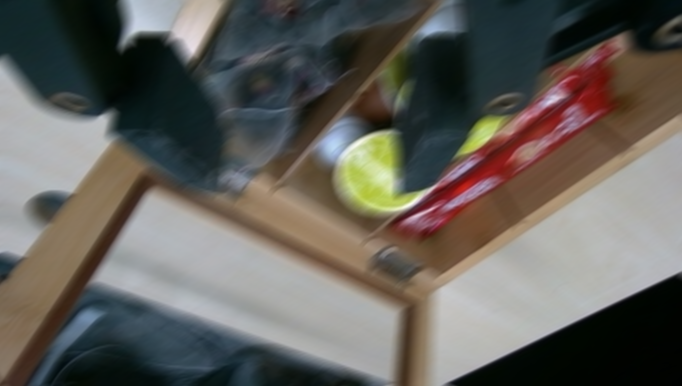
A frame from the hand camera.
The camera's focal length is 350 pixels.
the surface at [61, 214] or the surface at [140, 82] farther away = surface at [61, 214]
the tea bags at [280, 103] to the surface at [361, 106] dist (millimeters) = 49
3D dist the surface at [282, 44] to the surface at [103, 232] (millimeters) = 114
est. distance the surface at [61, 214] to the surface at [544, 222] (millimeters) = 362
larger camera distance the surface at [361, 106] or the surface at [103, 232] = surface at [361, 106]
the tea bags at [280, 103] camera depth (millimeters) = 170
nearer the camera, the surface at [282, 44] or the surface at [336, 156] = surface at [282, 44]
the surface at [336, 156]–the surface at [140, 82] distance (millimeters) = 158
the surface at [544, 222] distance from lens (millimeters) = 331
